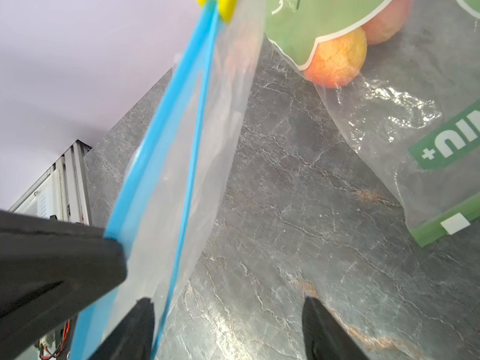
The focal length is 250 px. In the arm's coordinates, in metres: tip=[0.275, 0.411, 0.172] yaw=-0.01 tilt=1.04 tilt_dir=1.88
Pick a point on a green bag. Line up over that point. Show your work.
Green bag: pixel (461, 121)
Going straight down, the gripper lands at: (311, 317)
Error right in the image ≈ 0.154 m
Error up in the image ≈ 0.146 m
Image right, in the arm's axes = (cos(yaw), sin(yaw)) = (cos(-0.01), sin(-0.01)) = (1.000, -0.010)
Image up, in the arm's axes = (-sin(yaw), cos(yaw)) = (0.010, 1.000)
Move = error right · image right + error up · image up = 0.154 · (1.000, -0.010) + 0.146 · (0.010, 1.000) = (0.155, 0.144) m
Goal = tip + move = (0.275, 0.411) + (0.155, 0.144) = (0.430, 0.555) m
Length of the move = √(0.155² + 0.144²) = 0.212 m
Lined up to begin with (within 0.02 m)? 0.212 ≥ 0.02, so no
